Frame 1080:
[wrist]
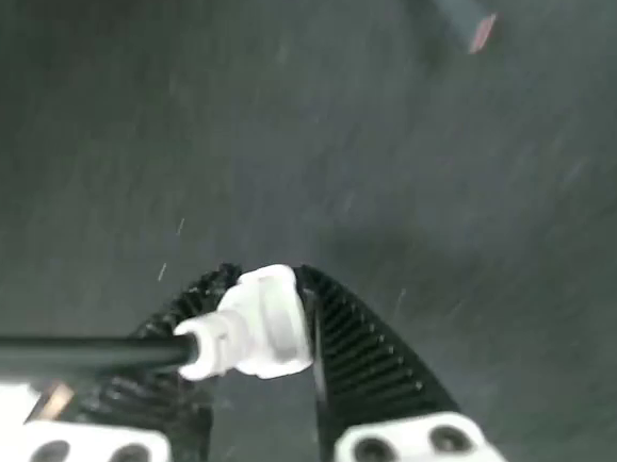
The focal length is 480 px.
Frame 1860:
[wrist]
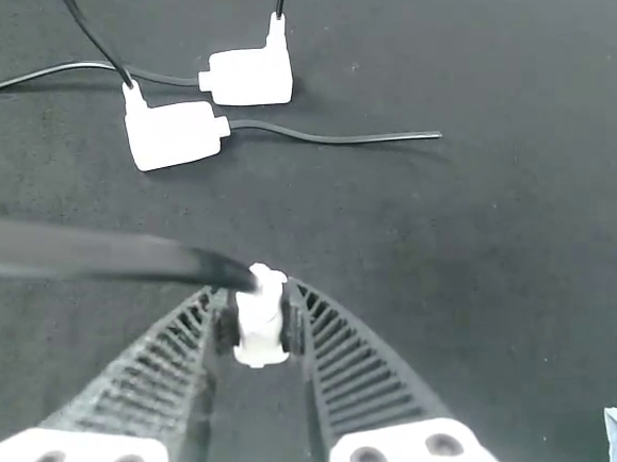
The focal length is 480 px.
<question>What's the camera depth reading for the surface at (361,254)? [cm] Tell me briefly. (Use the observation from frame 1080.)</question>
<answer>About 16.2 centimetres.</answer>
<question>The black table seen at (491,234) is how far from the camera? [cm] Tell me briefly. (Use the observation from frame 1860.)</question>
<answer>Looks like 27.3 centimetres.</answer>
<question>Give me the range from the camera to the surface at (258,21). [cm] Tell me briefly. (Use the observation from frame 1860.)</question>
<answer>It's 30.4 centimetres away.</answer>
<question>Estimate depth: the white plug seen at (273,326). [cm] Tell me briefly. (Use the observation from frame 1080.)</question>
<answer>Approximately 11.7 centimetres.</answer>
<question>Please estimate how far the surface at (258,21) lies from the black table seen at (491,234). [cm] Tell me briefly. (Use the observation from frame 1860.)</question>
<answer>Looks like 19.2 centimetres.</answer>
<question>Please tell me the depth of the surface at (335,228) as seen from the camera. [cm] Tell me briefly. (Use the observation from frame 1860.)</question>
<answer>About 26.5 centimetres from the camera.</answer>
